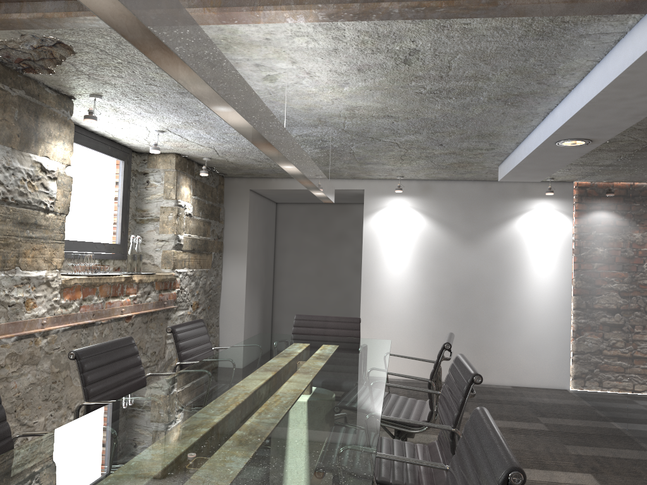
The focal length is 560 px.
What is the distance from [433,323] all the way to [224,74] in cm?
490

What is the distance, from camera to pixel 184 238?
5.17 m

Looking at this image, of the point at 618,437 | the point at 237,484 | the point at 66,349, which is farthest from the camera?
the point at 618,437

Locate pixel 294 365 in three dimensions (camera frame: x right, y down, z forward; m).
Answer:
(-0.14, 0.59, 2.70)

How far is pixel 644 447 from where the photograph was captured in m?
3.92

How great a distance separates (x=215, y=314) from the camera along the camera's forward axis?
6.17 metres

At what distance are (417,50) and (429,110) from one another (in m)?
0.94

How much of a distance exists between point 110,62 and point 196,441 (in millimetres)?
1989

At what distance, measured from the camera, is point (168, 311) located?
15.9 ft

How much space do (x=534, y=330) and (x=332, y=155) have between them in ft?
9.41

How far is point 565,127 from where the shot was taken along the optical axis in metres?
3.12

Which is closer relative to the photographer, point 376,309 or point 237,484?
point 237,484

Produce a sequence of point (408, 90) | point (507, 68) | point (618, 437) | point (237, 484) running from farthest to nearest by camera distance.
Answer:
point (618, 437)
point (408, 90)
point (507, 68)
point (237, 484)

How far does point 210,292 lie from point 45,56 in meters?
3.49

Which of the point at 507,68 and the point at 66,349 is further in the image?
the point at 66,349

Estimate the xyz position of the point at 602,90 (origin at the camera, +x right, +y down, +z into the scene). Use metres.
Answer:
(1.23, -0.67, 2.47)

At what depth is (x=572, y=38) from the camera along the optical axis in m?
2.27

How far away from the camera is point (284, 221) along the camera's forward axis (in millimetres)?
7640

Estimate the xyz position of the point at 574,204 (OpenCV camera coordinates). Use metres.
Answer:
(2.59, -0.40, 5.80)

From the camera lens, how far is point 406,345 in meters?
6.00

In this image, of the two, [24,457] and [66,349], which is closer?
[24,457]

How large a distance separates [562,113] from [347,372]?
184 centimetres

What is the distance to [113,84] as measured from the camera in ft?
10.1
